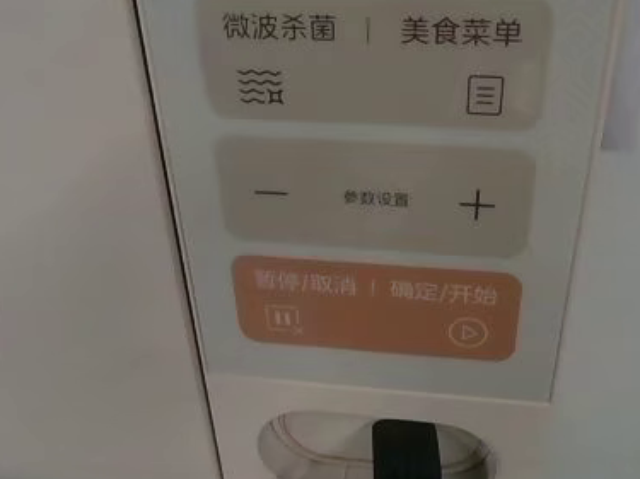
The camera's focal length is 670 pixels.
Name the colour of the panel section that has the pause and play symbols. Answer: That section is orange.
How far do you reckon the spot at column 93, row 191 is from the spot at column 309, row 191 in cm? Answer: ~4.6 centimeters
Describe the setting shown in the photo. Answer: It is a close-up of an appliance's control panel with Chinese labels.
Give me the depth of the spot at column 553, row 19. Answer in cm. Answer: ~10.1 centimeters
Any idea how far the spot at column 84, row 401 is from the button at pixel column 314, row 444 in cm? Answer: ~6.0 centimeters
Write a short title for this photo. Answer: Appliance Control Panel Close-Up
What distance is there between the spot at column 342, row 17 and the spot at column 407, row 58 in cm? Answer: ~1.3 centimeters
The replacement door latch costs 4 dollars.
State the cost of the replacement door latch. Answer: The replacement door latch costs 4 dollars.
